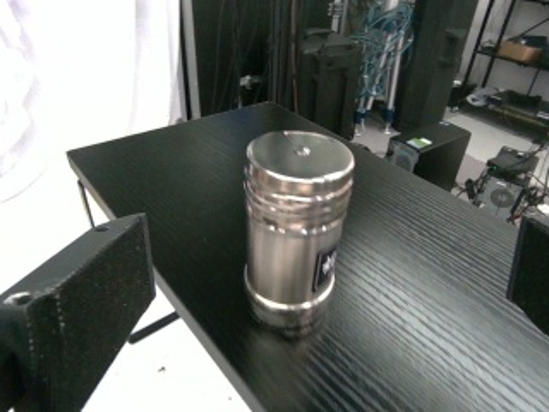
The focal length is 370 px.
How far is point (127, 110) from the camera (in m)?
1.707
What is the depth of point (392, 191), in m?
0.270
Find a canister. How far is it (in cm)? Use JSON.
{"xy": [297, 229], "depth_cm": 13.5}
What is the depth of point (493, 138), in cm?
256.5
